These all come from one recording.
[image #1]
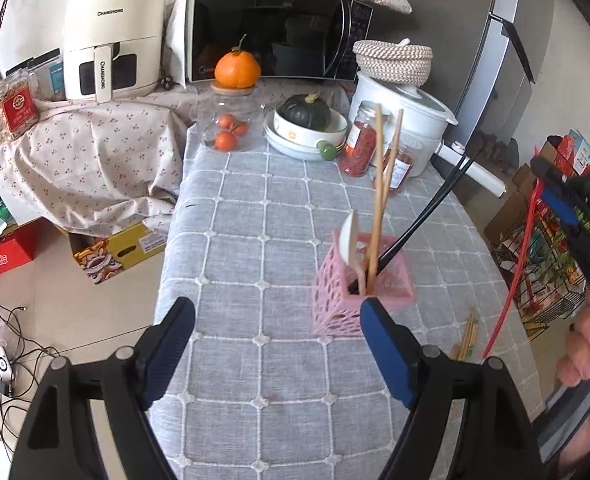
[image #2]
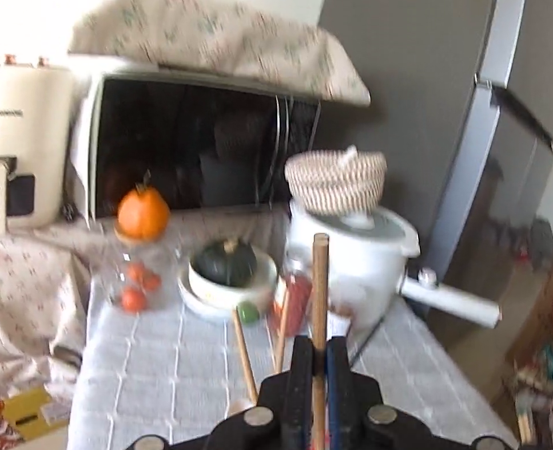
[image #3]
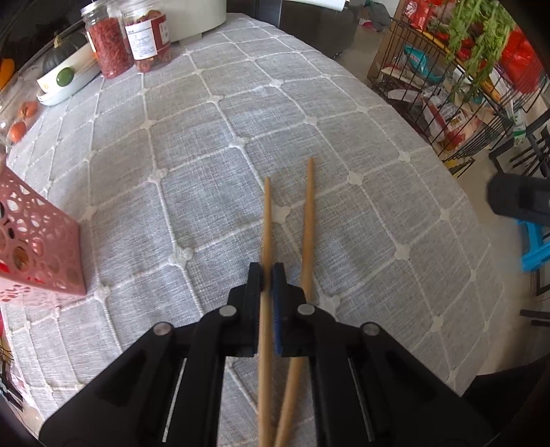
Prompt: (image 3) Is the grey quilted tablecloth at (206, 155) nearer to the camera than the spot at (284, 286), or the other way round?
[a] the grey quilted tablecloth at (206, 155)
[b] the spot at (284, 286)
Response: [b]

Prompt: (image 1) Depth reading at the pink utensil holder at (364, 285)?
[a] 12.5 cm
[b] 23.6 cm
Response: [b]

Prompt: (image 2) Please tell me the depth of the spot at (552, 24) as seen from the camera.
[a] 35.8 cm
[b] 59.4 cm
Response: [b]

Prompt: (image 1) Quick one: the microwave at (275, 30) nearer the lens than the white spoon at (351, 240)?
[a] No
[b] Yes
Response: [a]

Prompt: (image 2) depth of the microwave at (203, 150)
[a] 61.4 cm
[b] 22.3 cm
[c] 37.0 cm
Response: [a]

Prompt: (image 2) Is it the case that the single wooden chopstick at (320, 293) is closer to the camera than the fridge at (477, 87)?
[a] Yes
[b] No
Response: [a]

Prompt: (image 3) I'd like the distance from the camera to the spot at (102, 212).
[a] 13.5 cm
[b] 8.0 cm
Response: [a]

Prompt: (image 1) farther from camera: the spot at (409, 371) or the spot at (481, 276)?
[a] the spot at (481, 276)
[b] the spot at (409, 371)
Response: [a]

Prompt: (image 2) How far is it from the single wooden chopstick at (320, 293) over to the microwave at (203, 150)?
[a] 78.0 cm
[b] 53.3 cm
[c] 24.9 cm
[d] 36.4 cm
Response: [b]

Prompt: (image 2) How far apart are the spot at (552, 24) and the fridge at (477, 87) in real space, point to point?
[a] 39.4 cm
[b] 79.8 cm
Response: [a]

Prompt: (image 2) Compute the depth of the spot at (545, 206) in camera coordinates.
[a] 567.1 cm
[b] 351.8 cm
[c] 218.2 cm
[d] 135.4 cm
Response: [c]

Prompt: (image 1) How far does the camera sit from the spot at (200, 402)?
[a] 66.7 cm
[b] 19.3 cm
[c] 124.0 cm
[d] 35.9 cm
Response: [b]

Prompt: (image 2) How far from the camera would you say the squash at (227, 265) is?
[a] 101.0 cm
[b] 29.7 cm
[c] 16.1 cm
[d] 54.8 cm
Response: [d]

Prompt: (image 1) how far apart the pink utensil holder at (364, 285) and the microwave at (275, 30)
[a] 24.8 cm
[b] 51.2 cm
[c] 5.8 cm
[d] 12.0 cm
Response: [b]

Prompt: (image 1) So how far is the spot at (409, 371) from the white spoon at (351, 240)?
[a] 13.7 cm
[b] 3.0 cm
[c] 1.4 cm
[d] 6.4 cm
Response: [a]

